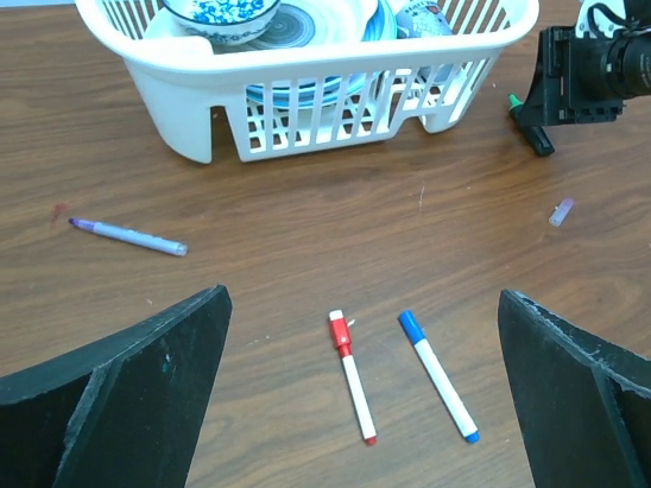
Input: How far is it from the fingertips to the blue cap @ (416, 334)?
(A) 0.279 m
(B) 0.462 m
Output: (A) 0.279 m
